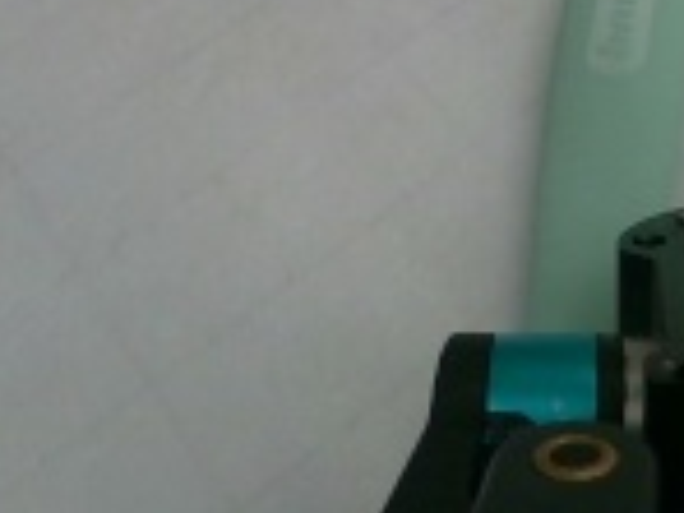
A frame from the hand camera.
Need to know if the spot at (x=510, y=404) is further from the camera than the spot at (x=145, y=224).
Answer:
no
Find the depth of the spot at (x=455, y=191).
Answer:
It's roughly 12.1cm from the lens.
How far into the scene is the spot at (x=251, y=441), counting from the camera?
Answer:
Looks like 11.7cm.
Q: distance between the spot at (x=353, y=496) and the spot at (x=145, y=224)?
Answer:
Estimated: 4.5cm.
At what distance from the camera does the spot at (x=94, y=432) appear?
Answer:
The camera is 12.3cm from the spot at (x=94, y=432).
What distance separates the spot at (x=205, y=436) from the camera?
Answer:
It's roughly 11.9cm from the lens.
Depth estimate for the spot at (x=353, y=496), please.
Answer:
Somewhere near 11.0cm.
